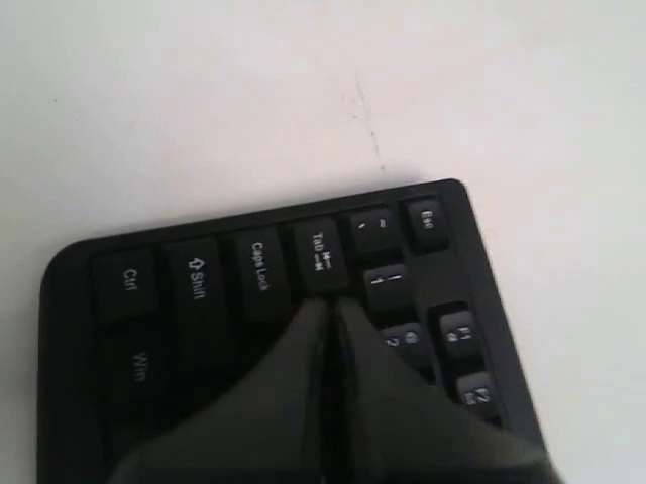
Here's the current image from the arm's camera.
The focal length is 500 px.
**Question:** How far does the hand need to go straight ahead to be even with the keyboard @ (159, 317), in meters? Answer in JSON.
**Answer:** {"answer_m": 0.026}

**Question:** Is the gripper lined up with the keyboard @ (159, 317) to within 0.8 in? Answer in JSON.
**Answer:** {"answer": false}

